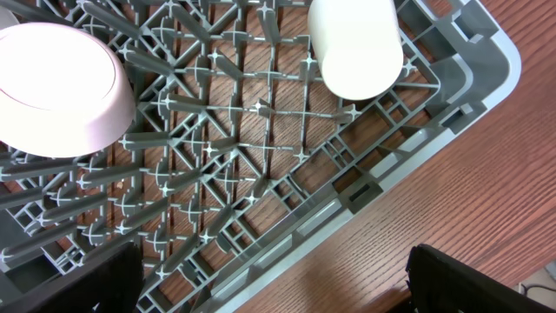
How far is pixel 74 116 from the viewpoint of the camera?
0.23 meters

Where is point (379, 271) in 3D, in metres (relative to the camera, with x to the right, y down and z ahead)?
(0.120, 0.135, 0.325)

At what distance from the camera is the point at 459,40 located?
0.23 meters

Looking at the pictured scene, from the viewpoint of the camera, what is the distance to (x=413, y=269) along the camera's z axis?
92mm

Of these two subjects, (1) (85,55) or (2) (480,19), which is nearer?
(2) (480,19)

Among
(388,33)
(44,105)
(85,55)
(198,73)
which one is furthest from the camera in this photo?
(198,73)

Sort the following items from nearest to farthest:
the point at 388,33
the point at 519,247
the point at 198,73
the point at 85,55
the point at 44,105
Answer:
the point at 388,33, the point at 44,105, the point at 85,55, the point at 198,73, the point at 519,247

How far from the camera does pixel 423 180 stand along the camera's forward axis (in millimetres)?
312

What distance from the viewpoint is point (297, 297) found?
1.092ft

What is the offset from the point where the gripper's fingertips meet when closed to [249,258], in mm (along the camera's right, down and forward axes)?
(-26, 71, 194)

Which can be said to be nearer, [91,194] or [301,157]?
[301,157]

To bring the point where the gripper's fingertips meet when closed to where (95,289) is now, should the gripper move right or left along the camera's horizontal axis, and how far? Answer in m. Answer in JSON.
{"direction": "left", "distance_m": 0.046}

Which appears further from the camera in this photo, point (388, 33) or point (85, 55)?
point (85, 55)

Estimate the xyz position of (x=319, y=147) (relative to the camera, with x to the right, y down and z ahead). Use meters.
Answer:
(0.047, -0.009, 0.301)

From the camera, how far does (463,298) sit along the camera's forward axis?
69 millimetres

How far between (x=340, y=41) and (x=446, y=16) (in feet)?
0.32

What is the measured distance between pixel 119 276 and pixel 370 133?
0.904ft

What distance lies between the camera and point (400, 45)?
194 millimetres

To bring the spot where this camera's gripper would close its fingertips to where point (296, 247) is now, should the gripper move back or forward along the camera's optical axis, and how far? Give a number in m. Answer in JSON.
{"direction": "forward", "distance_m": 0.130}

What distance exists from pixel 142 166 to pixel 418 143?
11.41 inches

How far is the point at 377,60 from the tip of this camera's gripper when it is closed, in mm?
159

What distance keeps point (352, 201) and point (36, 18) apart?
347mm

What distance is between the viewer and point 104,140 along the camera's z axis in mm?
255

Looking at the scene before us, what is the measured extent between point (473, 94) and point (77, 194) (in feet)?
1.36

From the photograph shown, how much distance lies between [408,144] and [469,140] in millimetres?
118

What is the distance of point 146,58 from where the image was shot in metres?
0.25

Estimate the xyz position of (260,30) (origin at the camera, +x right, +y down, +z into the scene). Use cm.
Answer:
(-1.7, -13.6, 30.7)
